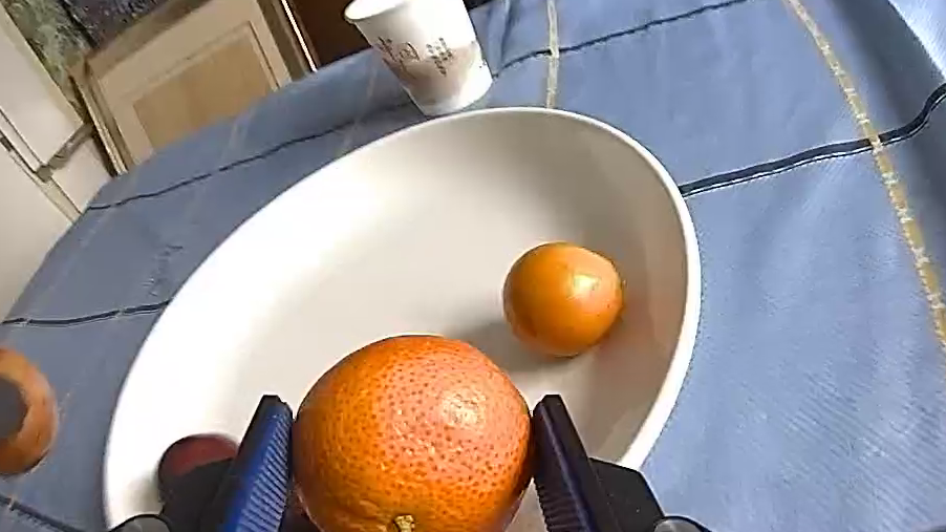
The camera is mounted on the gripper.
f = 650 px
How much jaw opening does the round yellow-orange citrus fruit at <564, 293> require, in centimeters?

Roughly 3.8 cm

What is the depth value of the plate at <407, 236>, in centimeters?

Roughly 31.5 cm

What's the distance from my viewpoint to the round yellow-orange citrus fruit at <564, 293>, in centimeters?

Roughly 19.8 cm

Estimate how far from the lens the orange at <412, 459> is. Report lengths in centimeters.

Roughly 10.3 cm

